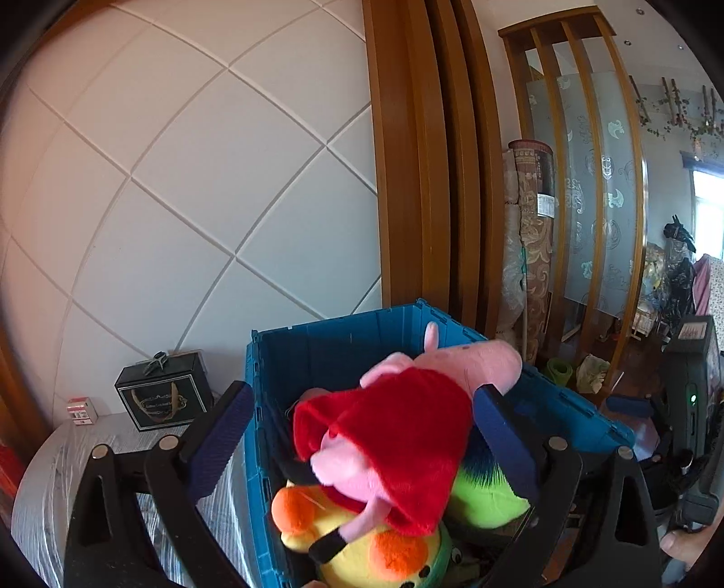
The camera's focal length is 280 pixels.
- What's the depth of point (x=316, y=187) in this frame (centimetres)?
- 74.9 cm
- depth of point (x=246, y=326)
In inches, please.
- 30.8 in
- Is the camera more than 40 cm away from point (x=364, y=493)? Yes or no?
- no
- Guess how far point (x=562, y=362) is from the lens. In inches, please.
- 42.3 in
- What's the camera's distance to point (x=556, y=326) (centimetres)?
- 120.2 cm
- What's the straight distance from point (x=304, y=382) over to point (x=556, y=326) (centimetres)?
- 130.6 cm
